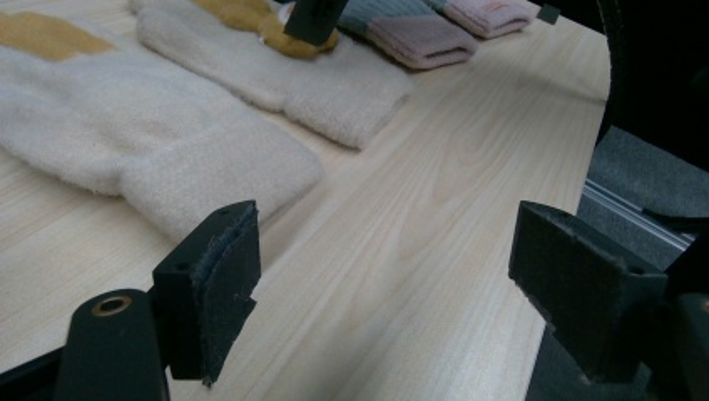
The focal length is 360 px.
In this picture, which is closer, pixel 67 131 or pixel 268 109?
pixel 67 131

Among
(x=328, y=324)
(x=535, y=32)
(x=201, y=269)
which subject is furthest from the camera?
(x=535, y=32)

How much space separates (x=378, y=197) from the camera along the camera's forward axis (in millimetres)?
184

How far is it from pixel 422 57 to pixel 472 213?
0.401ft

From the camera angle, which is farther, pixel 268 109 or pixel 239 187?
pixel 268 109

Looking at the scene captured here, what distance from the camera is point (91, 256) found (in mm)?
138

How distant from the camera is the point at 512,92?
0.905 ft

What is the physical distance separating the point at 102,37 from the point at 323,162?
154 mm

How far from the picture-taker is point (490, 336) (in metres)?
0.15

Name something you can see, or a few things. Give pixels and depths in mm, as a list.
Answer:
- mitten cuffs (191,159): 151 mm

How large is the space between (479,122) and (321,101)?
0.11 meters

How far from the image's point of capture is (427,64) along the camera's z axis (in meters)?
0.26

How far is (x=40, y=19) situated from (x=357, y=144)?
0.634ft

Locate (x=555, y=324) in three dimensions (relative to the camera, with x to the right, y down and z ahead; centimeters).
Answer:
(4.7, 2.9, 8.4)

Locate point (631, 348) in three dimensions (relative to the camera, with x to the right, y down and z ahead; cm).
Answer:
(5.3, 2.8, 6.9)

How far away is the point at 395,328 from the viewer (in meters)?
0.14

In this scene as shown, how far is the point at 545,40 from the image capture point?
34.9 cm

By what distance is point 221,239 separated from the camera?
75 millimetres
